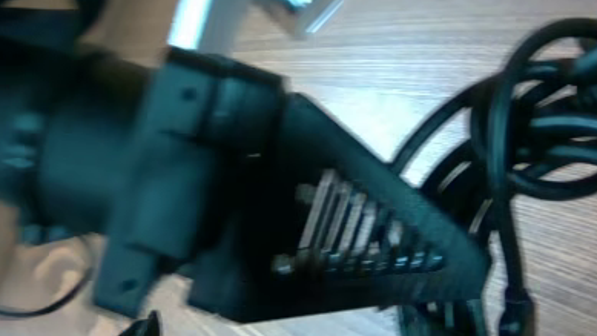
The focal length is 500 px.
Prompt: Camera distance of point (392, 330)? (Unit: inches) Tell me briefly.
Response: In this image, the depth of point (392, 330) is roughly 14.3 inches.

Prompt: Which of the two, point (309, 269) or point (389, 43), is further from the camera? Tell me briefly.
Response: Between point (309, 269) and point (389, 43), the object deeper in the scene is point (389, 43).

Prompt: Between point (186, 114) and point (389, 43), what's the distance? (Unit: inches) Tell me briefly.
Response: Measured in 3D, the distance from point (186, 114) to point (389, 43) is 14.6 inches.

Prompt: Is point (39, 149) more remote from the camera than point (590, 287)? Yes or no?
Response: No

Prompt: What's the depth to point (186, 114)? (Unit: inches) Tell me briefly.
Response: In camera coordinates, point (186, 114) has a depth of 4.4 inches.

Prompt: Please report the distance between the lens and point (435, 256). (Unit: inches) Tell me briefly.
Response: The range from the camera to point (435, 256) is 5.7 inches.

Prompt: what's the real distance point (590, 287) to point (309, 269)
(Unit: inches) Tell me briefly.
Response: The 3D distance between point (590, 287) and point (309, 269) comes to 9.1 inches.

